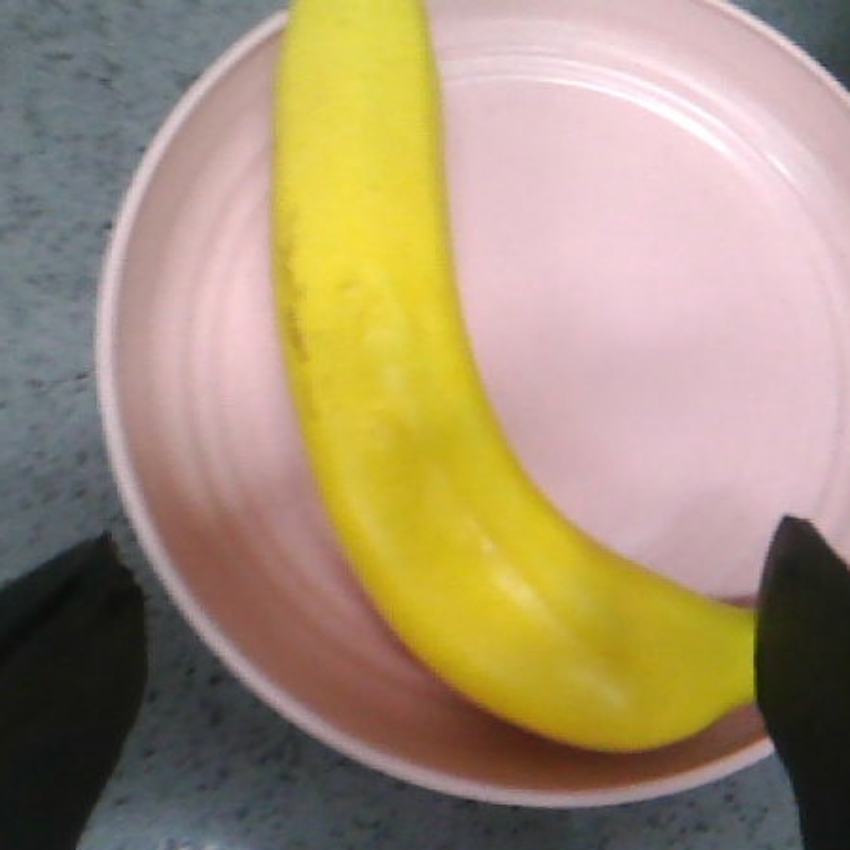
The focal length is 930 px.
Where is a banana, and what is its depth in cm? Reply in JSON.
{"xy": [559, 635], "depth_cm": 16.8}
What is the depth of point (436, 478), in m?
0.172
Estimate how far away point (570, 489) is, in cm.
21.7
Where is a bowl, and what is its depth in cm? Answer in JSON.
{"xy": [714, 307], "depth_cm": 23.5}
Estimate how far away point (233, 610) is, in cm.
18.2
